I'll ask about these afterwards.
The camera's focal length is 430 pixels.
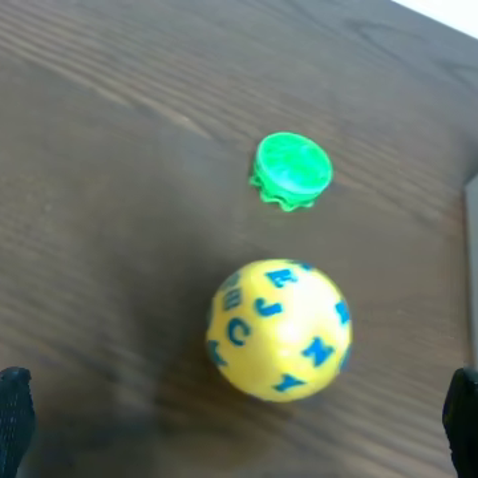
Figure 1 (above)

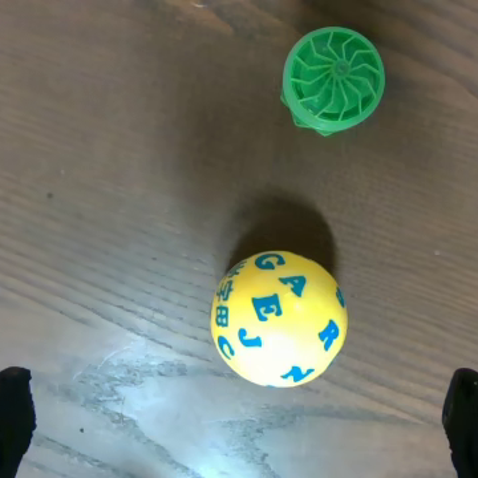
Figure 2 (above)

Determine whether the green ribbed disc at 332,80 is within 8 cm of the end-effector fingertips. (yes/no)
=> No.
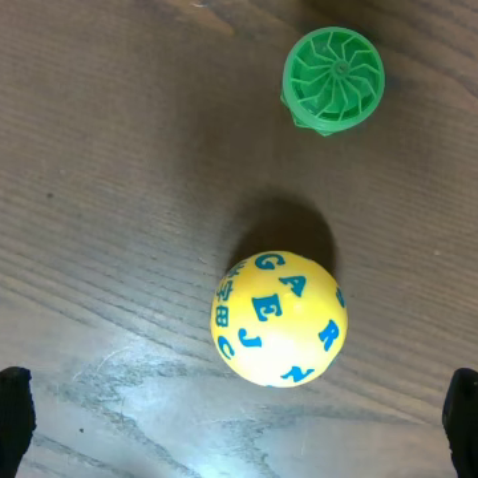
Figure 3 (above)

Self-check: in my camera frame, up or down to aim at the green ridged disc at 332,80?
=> up
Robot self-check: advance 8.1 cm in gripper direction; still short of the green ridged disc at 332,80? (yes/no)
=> Yes.
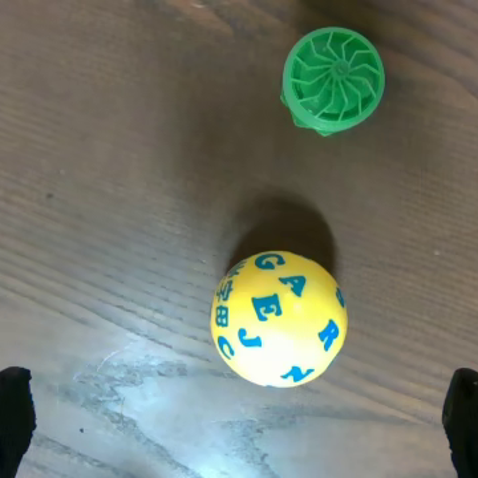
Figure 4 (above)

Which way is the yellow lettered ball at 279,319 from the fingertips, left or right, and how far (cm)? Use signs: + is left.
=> -2.0
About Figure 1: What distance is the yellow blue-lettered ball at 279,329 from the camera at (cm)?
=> 17.3
